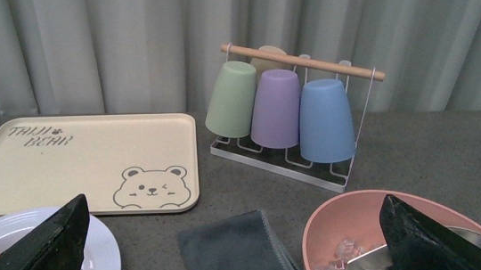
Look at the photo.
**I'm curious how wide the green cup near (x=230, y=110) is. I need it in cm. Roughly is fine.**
In reality, the green cup near (x=230, y=110) is 7 centimetres wide.

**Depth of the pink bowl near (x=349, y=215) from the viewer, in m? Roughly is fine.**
The camera sees the pink bowl near (x=349, y=215) at a depth of 0.40 metres.

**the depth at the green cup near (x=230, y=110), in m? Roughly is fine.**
Relative to the camera, the green cup near (x=230, y=110) sits at a depth of 0.57 metres.

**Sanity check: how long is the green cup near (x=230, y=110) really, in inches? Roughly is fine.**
Taking its longest dimension, the green cup near (x=230, y=110) measures about 5 inches.

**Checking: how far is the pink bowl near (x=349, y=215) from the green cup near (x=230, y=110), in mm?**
The distance from the pink bowl near (x=349, y=215) to the green cup near (x=230, y=110) is 240 millimetres.

